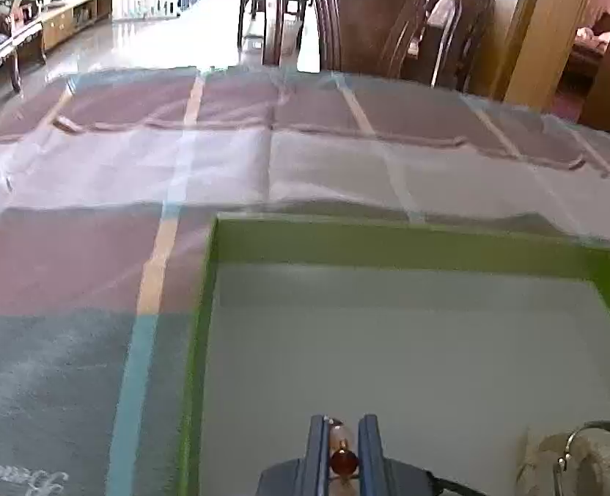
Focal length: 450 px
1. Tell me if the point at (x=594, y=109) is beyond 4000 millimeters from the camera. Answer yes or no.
no
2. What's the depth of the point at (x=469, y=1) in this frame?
836 millimeters
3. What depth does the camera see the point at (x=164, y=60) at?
2998 millimeters
